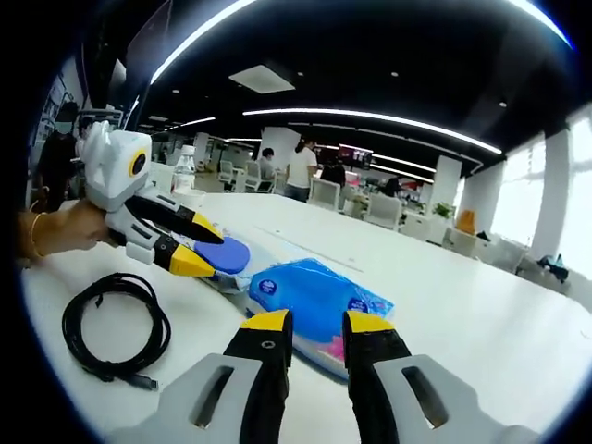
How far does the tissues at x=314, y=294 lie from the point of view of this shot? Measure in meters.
0.173
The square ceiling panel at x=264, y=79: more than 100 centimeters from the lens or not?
Yes.
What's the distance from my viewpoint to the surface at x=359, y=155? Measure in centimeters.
377.5
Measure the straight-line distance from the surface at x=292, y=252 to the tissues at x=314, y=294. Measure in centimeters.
23.6
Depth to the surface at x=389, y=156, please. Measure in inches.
192.0
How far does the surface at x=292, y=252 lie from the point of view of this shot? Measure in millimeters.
404
